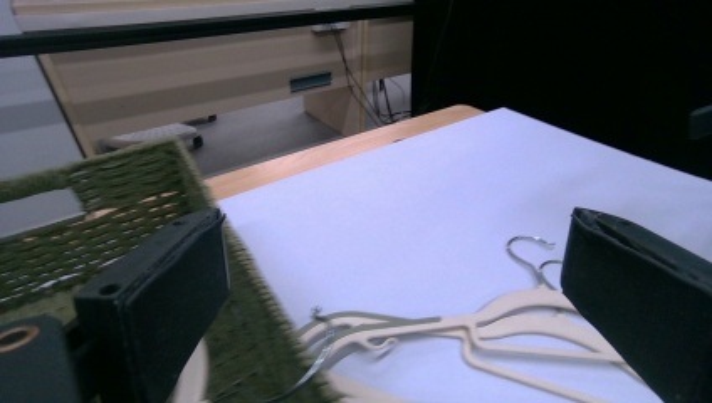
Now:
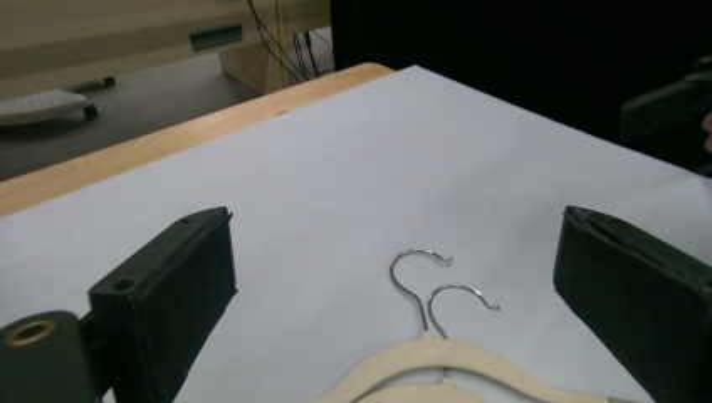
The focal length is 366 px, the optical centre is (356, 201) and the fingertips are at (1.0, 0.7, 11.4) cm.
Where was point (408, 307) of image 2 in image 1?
[524, 271]
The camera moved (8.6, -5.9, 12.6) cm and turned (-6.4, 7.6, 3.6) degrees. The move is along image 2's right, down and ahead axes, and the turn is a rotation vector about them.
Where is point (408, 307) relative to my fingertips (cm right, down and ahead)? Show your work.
In image 1: (524, 271)
Lens distortion: small
Corrected for the turn = (524, 271) rotated by (6.4, -7.6, -3.6) degrees = (469, 218)
Disparity in y = 218 − 307 = -89 px
Pixels from centre = 218 − 201 = 17 px
Depth = (focal length × move down − pixels from centre × move ahead) ÷ disparity = (366 × (-5.9) − 17 × 12.6) ÷ (-89) = (-2159.4 − 214.2) ÷ (-89) = -2373.6 ÷ (-89) = 26.7 cm
Right of the camera = (x − centre x) × depth ÷ focal length = (408 − 356) × 26.7 ÷ 366 = 3.8 cm
Down from the camera = (y − centre y) × depth ÷ focal length = (307 − 201) × 26.7 ÷ 366 = 7.7 cm
From the fingertips = (right, down, depth) − fingertips = (3.8, 7.7, 26.7) − (1.0, 0.7, 11.4) = (2.8, 7.0, 15.3) cm
Between the fingers? no
